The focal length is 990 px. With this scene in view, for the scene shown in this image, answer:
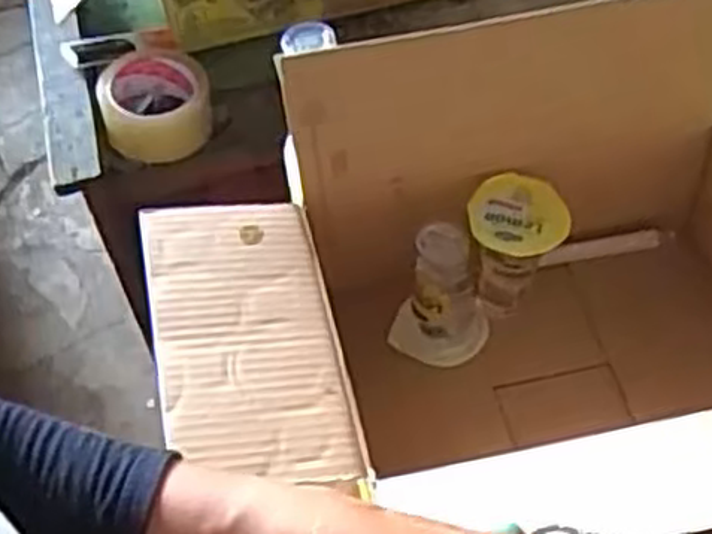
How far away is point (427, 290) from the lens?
75.3 cm

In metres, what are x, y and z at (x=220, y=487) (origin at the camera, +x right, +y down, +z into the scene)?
(-0.056, 0.091, 0.409)

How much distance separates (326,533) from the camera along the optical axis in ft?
1.27

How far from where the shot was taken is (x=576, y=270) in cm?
84.0

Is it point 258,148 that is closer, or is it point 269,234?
point 269,234

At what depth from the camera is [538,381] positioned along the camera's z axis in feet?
2.61

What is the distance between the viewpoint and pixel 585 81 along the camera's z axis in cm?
72.3

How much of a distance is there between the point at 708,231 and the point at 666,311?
7.2 centimetres

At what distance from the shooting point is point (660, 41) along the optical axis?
2.303 ft

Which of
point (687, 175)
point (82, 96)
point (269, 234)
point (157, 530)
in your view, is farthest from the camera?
point (82, 96)

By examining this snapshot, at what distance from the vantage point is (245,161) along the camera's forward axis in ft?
3.02

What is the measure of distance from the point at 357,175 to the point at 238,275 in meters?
0.13

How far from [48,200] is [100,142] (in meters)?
0.98

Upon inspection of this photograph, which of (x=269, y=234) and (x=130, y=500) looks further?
(x=269, y=234)

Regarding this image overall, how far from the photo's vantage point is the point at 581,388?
791 mm

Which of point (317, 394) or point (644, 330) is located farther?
point (644, 330)

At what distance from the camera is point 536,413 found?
791 mm

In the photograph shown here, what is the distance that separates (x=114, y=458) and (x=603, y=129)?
0.48 meters

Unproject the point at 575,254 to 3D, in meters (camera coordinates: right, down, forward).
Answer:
(0.186, -0.011, 0.843)

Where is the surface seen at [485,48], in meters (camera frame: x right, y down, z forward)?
(0.091, -0.153, 0.694)

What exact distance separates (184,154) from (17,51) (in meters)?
1.30

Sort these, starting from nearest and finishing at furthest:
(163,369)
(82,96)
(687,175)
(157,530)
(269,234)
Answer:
(157,530)
(163,369)
(269,234)
(687,175)
(82,96)

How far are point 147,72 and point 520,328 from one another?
413mm
